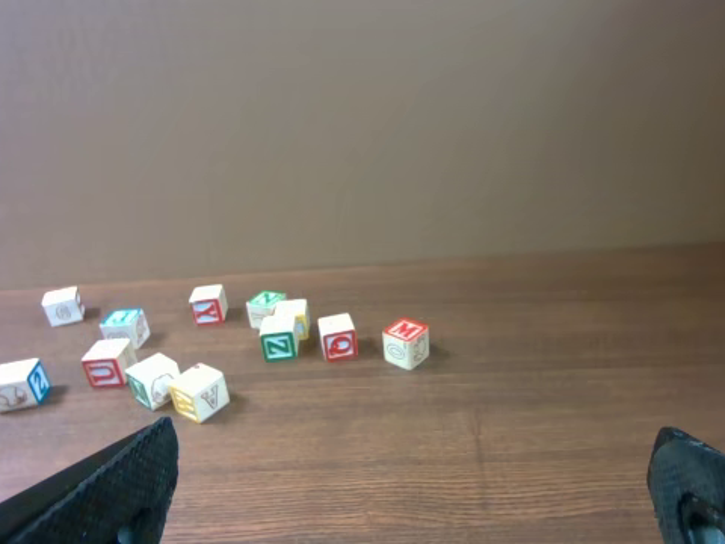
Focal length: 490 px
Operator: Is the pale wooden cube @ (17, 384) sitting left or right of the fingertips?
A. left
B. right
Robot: A.
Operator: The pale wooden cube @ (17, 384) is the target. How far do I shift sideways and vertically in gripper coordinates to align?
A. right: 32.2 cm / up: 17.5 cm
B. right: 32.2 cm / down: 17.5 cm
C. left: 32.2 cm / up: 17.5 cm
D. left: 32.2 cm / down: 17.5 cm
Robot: D.
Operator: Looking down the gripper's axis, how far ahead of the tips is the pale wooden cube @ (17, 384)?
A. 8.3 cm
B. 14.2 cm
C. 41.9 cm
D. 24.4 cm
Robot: D.
